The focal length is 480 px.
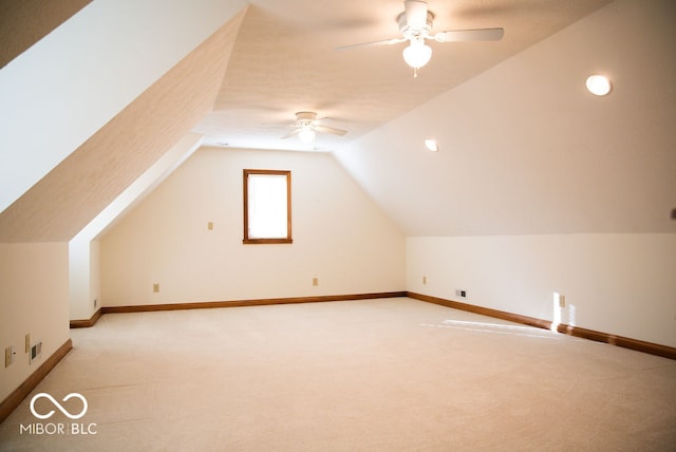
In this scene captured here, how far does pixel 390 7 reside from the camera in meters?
2.89

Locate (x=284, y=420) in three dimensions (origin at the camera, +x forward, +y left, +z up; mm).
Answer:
(2646, 291, -1064)

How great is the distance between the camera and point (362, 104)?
16.1ft

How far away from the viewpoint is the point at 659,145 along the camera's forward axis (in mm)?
3314

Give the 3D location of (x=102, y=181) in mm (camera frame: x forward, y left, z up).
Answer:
(3365, 1631, 312)

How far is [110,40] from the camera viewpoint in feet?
7.70

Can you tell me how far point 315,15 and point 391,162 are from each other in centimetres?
354

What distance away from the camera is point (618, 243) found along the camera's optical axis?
4328mm

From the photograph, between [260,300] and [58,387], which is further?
[260,300]

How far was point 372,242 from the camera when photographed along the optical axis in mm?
7957

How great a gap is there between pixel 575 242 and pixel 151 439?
412 cm

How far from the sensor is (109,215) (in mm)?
5484

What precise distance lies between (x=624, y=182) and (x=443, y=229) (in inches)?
123

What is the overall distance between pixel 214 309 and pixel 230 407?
4.13 meters

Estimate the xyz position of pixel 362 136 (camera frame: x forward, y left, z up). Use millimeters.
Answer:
(6402, -328, 1178)

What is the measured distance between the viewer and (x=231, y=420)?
266 centimetres

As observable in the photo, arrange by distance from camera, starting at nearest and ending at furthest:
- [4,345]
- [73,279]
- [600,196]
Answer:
1. [4,345]
2. [600,196]
3. [73,279]

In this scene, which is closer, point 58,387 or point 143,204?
point 58,387

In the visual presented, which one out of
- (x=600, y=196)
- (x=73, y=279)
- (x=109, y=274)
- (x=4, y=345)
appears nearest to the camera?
(x=4, y=345)

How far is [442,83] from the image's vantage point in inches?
169

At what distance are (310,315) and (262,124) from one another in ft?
8.14

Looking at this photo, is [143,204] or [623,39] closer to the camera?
[623,39]

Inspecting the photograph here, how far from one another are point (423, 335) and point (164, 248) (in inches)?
156
